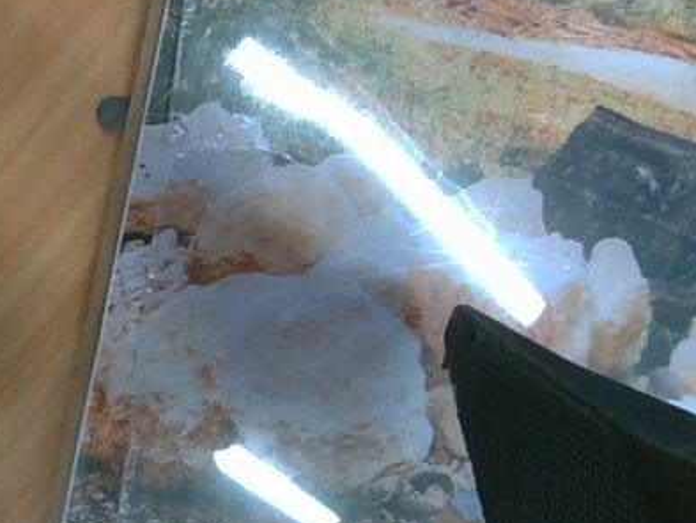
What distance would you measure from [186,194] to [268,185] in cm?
1.6

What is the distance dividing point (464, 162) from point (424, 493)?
0.073m

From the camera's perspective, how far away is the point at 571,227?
0.174m

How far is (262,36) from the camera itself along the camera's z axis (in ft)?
0.478

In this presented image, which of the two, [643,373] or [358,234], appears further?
[643,373]

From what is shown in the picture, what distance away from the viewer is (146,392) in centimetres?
15.4

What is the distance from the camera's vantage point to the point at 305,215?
0.156 meters

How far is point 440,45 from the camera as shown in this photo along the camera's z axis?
15.6 centimetres

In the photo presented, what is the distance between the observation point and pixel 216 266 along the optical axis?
15.3 cm

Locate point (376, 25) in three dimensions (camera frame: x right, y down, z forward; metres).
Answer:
(0.005, -0.047, 0.152)

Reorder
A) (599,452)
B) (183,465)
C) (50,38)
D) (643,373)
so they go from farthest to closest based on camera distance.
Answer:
(643,373) > (183,465) > (50,38) > (599,452)

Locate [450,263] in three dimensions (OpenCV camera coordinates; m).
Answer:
(0.021, 0.000, 0.167)

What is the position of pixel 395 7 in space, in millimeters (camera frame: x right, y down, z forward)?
(9, -50, 152)

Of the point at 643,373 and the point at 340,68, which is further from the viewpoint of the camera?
the point at 643,373

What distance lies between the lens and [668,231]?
0.594 ft

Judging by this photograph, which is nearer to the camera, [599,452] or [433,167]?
[599,452]

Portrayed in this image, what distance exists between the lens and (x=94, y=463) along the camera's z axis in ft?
0.504

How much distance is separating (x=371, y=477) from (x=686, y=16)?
0.389ft

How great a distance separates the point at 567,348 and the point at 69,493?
0.112 metres

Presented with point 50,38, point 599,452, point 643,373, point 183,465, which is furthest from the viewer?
point 643,373

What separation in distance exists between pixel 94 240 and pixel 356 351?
0.059m

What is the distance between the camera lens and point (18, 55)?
135 millimetres

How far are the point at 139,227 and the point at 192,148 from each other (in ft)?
0.062
